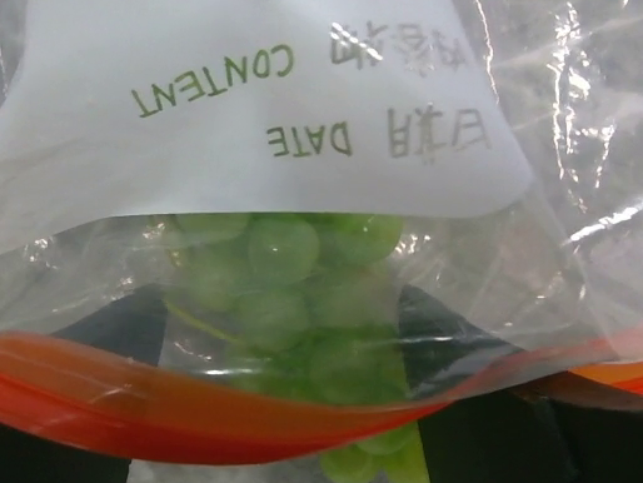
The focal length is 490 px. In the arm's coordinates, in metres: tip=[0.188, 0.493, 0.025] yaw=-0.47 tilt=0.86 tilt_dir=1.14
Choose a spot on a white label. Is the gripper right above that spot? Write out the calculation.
White label: pixel (205, 75)
Spot straight below the gripper: (280, 297)
Gap right in the image ≈ -0.016 m
Gap up in the image ≈ 0.058 m
Image right, in the arm's axes = (cos(yaw), sin(yaw)) = (cos(-0.47), sin(-0.47)) = (0.892, -0.453)
Image up, in the arm's axes = (-sin(yaw), cos(yaw)) = (0.453, 0.892)
Move = gap right * image right + gap up * image up = -0.016 * (0.892, -0.453) + 0.058 * (0.453, 0.892) = (0.012, 0.059) m
New position = tip + move = (0.188, 0.493) + (0.012, 0.059) = (0.200, 0.552) m
Distance to move = sqrt(0.012^2 + 0.059^2) = 0.060 m
Lined up (within 0.02 m)? 0.060 >= 0.02, so no
